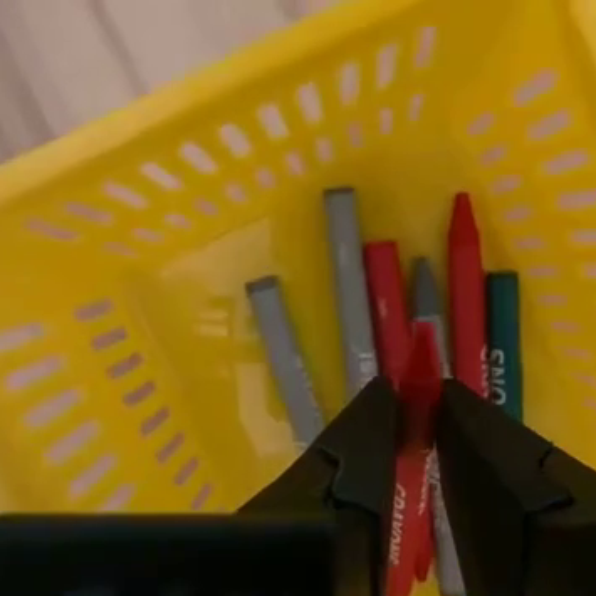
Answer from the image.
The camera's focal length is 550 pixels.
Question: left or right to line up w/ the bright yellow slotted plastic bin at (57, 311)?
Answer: left

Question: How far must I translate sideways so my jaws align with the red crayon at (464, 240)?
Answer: right 1.1 cm

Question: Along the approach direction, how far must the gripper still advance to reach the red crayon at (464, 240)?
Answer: 2.9 cm

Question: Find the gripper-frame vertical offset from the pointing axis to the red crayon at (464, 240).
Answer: up 2.5 cm

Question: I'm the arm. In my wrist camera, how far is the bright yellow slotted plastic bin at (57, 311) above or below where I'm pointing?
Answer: up 1.9 cm

